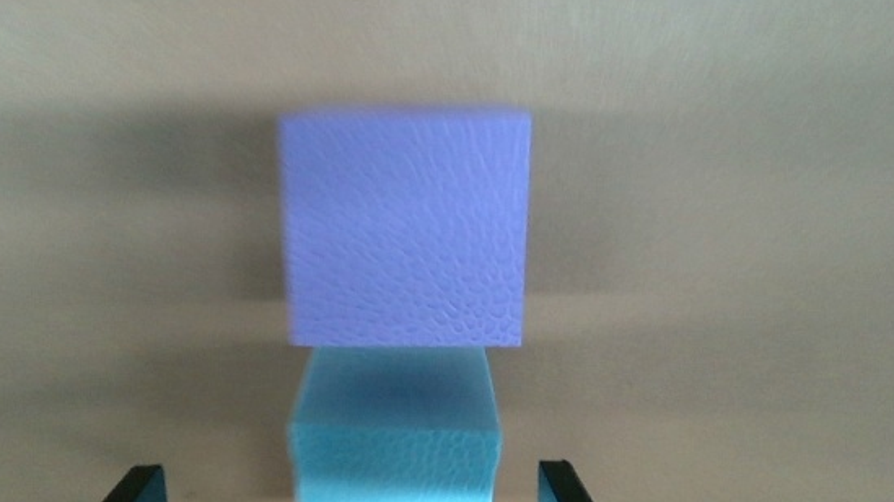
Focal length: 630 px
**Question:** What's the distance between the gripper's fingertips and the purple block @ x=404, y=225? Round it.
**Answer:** Close to 7 centimetres.

